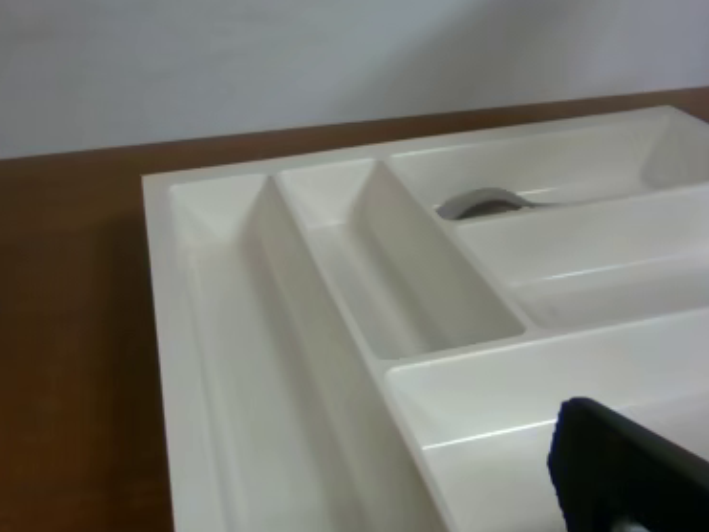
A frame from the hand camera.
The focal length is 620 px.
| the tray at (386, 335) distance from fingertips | 27.8 cm |
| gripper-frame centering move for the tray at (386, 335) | right by 7.1 cm, down by 14.9 cm |
